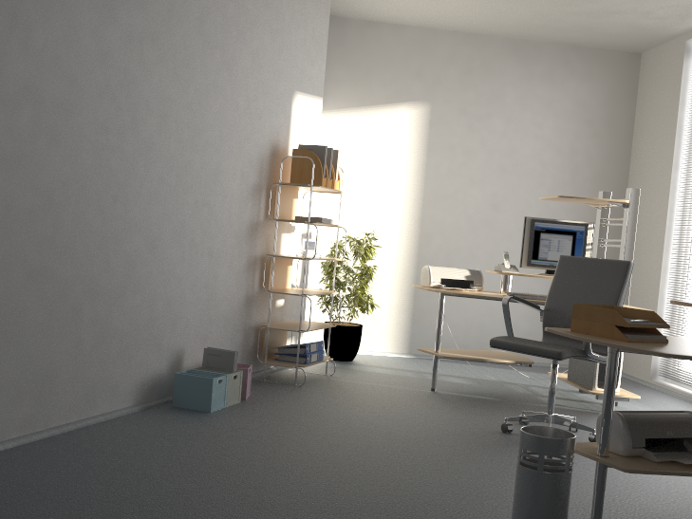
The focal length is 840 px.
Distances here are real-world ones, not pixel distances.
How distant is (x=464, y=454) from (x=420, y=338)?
11.6 feet

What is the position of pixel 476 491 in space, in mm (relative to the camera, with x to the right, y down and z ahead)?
(558, 998, 3578)

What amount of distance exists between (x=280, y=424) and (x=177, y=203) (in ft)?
4.56

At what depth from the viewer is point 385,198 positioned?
7.66 meters

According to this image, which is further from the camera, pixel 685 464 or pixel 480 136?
pixel 480 136

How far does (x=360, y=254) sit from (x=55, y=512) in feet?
14.4

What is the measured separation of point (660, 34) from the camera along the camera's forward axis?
7221mm

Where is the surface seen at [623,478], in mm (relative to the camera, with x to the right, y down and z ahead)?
(1332, 1053, 4007)

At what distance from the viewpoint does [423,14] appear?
724 centimetres

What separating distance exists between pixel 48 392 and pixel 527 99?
5.36 metres

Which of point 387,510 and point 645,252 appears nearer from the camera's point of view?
point 387,510

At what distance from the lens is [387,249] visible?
768 centimetres

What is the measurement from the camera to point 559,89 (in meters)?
7.82

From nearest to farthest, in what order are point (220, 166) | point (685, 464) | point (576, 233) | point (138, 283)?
point (685, 464), point (138, 283), point (220, 166), point (576, 233)

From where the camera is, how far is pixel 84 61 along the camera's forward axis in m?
3.96

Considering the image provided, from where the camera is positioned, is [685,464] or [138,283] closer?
[685,464]

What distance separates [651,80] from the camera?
25.1 ft

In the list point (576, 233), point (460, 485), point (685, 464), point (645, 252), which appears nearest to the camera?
point (685, 464)

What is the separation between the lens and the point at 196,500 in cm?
316

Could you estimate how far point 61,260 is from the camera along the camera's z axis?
12.9 ft

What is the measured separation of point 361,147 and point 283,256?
7.23 ft

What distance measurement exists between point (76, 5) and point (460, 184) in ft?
14.8

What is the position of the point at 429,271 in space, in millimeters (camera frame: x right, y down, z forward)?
(606, 90, 6106)
